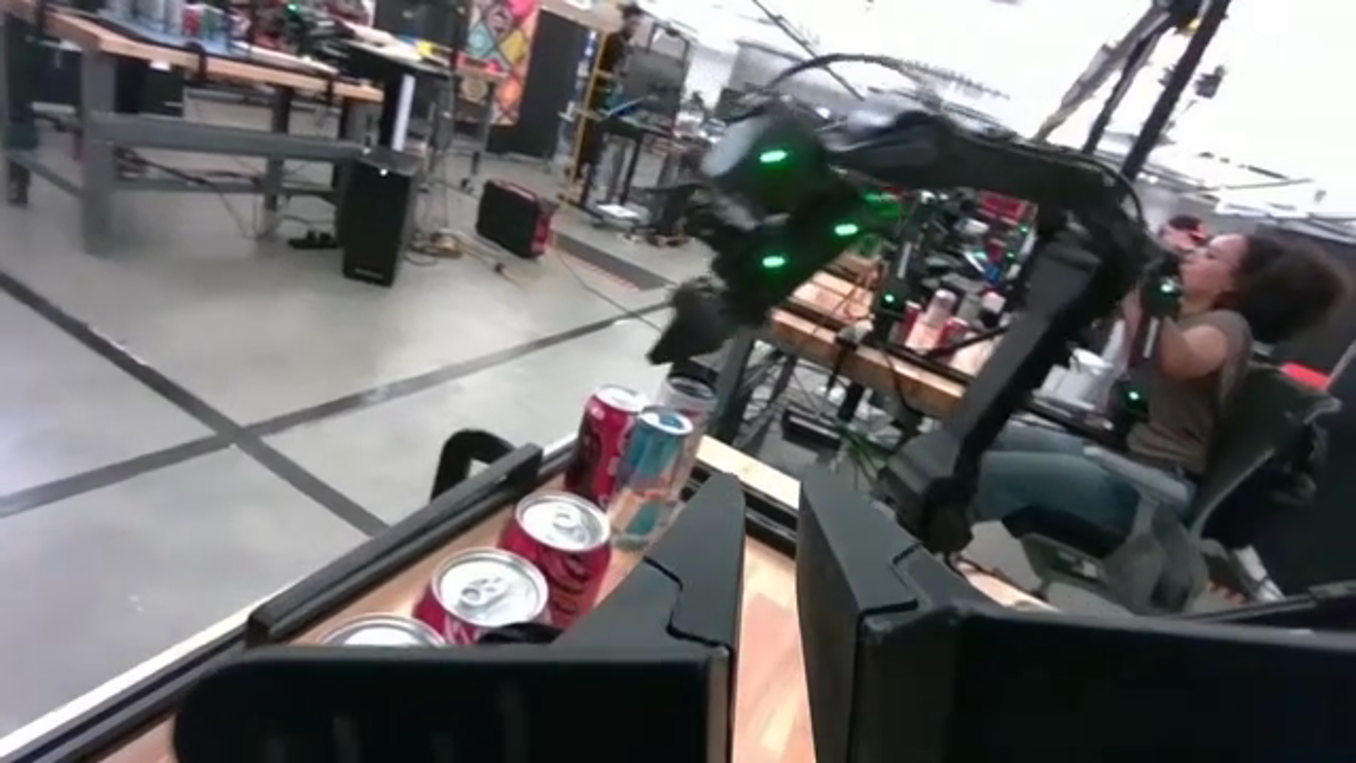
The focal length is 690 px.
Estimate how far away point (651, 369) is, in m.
3.574
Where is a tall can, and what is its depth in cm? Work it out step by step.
Position in the image: (643, 507)
Edges: (631, 547), (670, 409)
Apparent span = √((670 − 631)² + (547 − 409)²) = 143 px
True span ≈ 14.3 cm
Depth = focal length × true span / apparent span = 690 × 14.3 / 143 = 69.0 cm
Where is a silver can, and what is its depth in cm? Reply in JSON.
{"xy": [378, 628], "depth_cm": 28.5}
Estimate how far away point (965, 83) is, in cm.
454.7
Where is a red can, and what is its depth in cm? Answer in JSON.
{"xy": [615, 405], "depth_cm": 66.6}
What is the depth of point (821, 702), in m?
0.085
